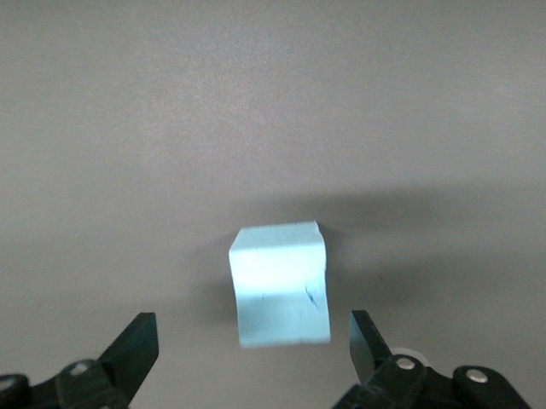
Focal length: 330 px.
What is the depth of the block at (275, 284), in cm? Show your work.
Real size ≈ 5.2 cm
Opposite edges: (234, 287), (326, 282)
Size in pixels = √((326 − 234)² + (287 − 282)²) = 92 px
Depth = focal length × real size / size in pixels = 330 × 5.2 / 92 = 18.7 cm
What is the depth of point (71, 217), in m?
0.250
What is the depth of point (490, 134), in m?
0.229
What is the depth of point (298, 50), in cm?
22.8
